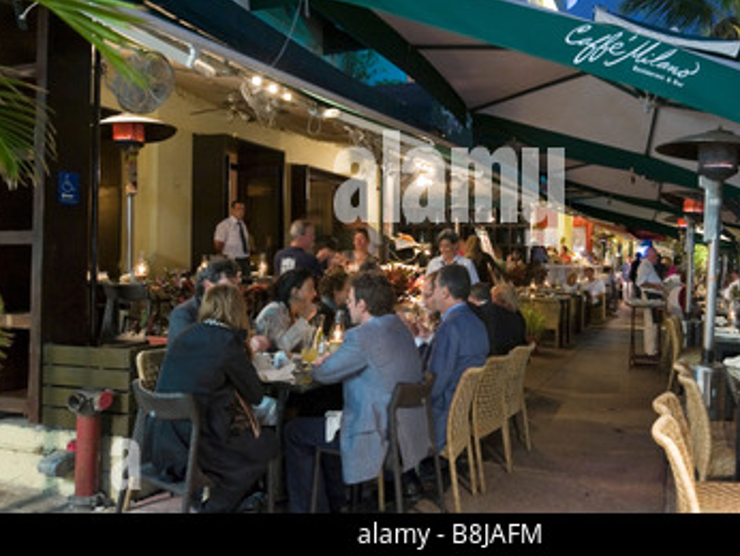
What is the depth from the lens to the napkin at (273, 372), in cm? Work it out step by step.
Edge pixels: (256, 371), (295, 368)
Actual span across the view: about 24.1 cm
Span in pixels = sqrt((295 - 256)^2 + (371 - 368)^2) = 39 px
Focal length: about 730 px
Depth = focal length * actual span / span in pixels = 730 * 24.1 / 39 = 451.1 cm
